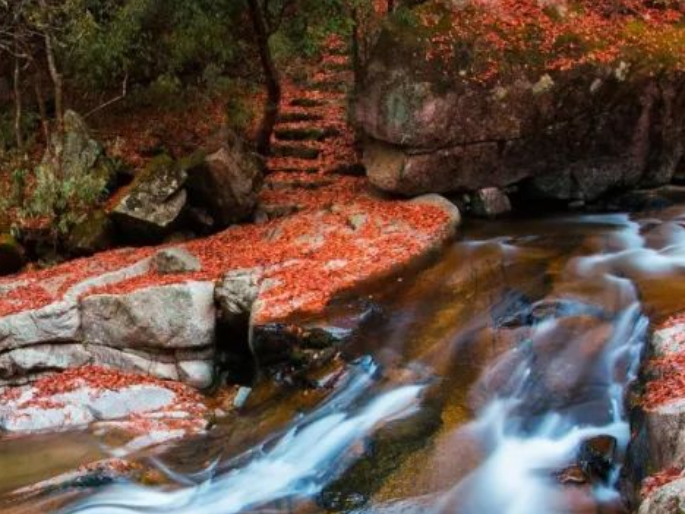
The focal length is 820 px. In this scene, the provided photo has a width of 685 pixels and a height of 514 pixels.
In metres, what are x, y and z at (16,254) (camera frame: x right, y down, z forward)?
(-4.69, -0.02, 11.91)

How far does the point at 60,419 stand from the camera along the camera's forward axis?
30.1 ft

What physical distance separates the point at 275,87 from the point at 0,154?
14.7 ft

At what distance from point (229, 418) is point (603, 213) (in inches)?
297

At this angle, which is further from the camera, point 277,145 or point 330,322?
point 277,145

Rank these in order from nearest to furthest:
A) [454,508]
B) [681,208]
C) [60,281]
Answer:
[454,508], [60,281], [681,208]

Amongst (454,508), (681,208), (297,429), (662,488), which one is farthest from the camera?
(681,208)

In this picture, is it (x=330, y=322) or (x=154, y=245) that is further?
(x=154, y=245)

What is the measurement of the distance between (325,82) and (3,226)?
688 cm

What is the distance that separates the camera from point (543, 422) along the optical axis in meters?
7.34

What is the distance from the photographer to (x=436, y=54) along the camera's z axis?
12583 mm

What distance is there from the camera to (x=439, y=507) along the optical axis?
254 inches

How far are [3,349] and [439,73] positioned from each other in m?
7.22

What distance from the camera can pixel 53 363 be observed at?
32.3ft

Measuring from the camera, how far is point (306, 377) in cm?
879

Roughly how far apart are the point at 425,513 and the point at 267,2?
9437 mm

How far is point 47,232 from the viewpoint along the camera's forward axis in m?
12.0

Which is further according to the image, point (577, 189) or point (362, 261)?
point (577, 189)

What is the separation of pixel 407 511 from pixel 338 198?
7377 millimetres

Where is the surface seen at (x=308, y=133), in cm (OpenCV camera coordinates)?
(-61, -215, 1490)

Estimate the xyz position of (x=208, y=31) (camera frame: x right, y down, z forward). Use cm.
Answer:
(-227, -378, 1435)

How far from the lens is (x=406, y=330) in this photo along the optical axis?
30.2 feet

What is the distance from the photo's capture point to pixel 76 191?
39.4ft
